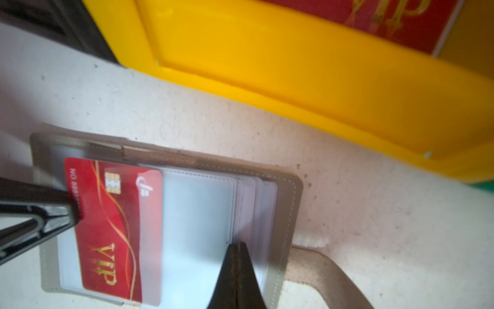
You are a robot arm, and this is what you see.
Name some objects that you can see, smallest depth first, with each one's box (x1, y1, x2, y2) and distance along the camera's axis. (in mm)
- red VIP card: [263, 0, 464, 55]; 63 mm
- beige card holder: [30, 132, 303, 309]; 92 mm
- red VIP card: [64, 158, 163, 304]; 100 mm

